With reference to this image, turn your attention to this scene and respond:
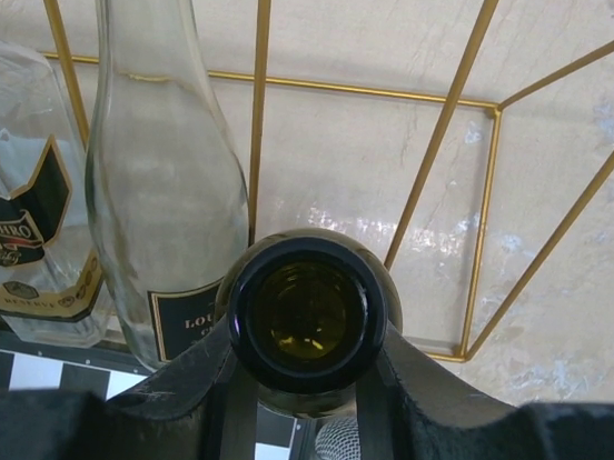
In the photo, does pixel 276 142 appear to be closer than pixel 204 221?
No

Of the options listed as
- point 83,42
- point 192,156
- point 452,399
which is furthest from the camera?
point 83,42

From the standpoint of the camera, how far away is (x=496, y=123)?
367 mm

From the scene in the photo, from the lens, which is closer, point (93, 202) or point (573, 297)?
point (93, 202)

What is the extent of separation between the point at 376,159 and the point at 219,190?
18.2cm

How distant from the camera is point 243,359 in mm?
102

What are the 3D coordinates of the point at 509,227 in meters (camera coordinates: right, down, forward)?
(0.161, -0.002, 0.381)

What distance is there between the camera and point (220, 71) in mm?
369

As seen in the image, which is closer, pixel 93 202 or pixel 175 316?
pixel 93 202

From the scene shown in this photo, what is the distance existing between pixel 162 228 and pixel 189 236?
13 millimetres

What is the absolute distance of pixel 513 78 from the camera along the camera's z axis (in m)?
0.378

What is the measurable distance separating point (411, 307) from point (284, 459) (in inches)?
5.99

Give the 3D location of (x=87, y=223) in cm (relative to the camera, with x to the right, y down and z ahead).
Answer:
(-12.1, -0.3, 26.8)

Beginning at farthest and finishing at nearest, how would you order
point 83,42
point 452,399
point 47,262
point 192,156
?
point 83,42 > point 47,262 > point 192,156 > point 452,399

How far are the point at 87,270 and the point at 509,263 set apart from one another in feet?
1.008

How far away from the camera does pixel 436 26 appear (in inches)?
14.76

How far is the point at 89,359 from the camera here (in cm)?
35.2

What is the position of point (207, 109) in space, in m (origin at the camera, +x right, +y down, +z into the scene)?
(-0.042, -0.051, 0.206)

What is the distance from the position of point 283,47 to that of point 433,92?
12.0 centimetres

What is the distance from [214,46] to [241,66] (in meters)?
0.025

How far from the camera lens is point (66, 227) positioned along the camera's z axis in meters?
0.253

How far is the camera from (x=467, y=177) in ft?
1.243

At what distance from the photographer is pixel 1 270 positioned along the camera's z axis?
0.853ft
